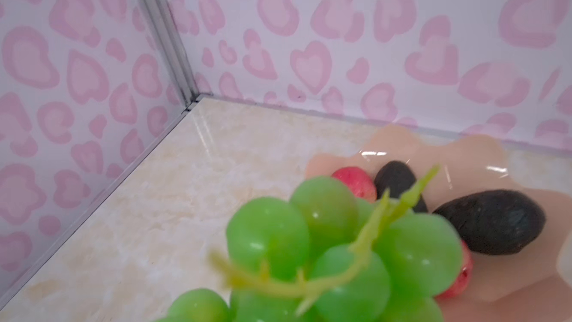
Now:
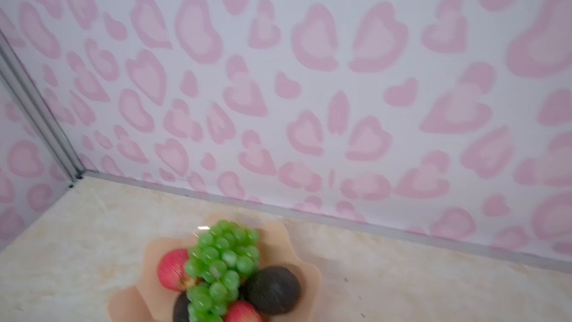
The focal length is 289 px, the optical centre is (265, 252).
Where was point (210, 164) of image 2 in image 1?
[360, 74]
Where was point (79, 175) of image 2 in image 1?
[194, 98]
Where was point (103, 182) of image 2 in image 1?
[223, 103]
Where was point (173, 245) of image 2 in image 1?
[336, 164]
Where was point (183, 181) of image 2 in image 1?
[315, 100]
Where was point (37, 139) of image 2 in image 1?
[157, 54]
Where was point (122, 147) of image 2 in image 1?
[248, 59]
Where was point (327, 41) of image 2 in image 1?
out of view
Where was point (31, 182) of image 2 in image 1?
[151, 104]
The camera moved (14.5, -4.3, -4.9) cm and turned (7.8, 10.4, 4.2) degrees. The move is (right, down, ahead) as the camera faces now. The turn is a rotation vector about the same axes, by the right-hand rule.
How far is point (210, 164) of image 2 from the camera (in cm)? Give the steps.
Match in image 1: (360, 74)
Lens distortion: small, but non-square pixels can throw off triangulation
Depth ≈ 53.5 cm
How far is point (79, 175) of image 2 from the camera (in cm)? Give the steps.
Match in image 1: (194, 98)
Lens distortion: small, but non-square pixels can throw off triangulation
Depth ≈ 67.7 cm
